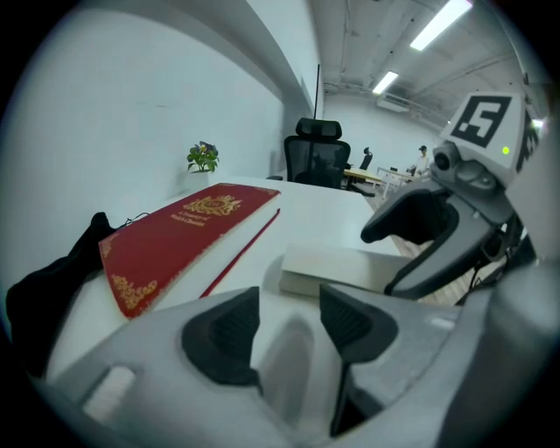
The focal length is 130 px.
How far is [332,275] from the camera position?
0.118 m

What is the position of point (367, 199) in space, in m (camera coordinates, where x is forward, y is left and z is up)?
(2.556, -1.821, 0.521)

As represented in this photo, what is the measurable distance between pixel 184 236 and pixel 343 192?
1.592 feet

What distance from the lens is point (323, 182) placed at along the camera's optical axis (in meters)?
0.967

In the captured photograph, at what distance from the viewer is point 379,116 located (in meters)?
2.659

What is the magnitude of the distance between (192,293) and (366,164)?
325.3 centimetres

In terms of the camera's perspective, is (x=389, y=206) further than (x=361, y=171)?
No

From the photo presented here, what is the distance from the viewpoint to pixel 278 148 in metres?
1.080

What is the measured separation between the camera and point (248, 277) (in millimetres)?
142

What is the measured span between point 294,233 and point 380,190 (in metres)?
4.414

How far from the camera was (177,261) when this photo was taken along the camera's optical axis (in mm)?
91

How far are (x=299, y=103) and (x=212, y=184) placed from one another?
63.47 inches

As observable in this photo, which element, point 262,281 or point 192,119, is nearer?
point 262,281

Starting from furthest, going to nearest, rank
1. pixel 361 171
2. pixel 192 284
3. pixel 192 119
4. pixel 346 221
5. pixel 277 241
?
pixel 361 171, pixel 192 119, pixel 346 221, pixel 277 241, pixel 192 284

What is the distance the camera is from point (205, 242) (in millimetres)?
115

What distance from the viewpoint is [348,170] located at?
1.371m

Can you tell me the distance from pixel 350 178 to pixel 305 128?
88.3 centimetres

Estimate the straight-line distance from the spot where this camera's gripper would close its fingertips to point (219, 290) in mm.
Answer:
79

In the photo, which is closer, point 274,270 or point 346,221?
point 274,270

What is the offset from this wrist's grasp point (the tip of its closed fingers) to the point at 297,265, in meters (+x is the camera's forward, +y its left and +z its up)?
(0.016, -0.005, 0.012)

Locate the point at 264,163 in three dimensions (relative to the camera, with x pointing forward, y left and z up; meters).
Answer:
(0.909, 0.139, 0.445)

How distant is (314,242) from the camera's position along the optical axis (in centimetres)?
20.5

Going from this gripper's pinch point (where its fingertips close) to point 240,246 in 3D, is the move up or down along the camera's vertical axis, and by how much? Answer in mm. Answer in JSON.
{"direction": "up", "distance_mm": 24}

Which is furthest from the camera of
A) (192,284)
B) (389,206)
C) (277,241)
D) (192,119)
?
(192,119)

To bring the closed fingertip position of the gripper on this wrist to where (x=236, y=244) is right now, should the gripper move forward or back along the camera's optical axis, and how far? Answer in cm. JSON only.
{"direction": "forward", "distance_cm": 4.9}

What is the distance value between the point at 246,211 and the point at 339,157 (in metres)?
0.975

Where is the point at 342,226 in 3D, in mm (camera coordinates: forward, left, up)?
(253, -118, -5)
